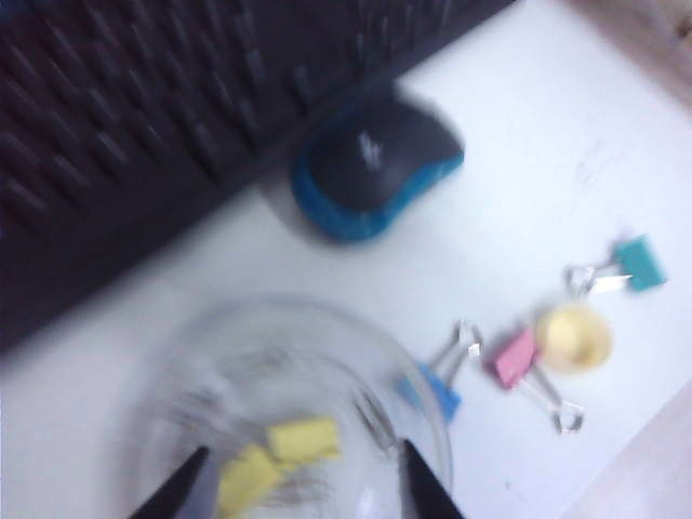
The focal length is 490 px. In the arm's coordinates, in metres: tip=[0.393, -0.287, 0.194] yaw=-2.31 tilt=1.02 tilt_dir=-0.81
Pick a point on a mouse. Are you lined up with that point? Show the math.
Mouse: at (375, 156)
Where the gripper would land if lowered vertically: (295, 499)
Offset right in the image ≈ 0.024 m
Offset up in the image ≈ 0.133 m
Image right, in the arm's axes = (cos(yaw), sin(yaw)) = (cos(-2.31), sin(-2.31)) = (-0.674, -0.739)
Image up, in the arm's axes = (-sin(yaw), cos(yaw)) = (0.739, -0.674)
Move = offset right × image right + offset up × image up = 0.024 × (-0.674, -0.739) + 0.133 × (0.739, -0.674) = (0.082, -0.107) m
New position = tip + move = (0.393, -0.287) + (0.082, -0.107) = (0.475, -0.394) m
Length of the move = √(0.082² + (-0.107)²) = 0.135 m
Lined up (within 0.02 m)? 0.135 ≥ 0.02, so no
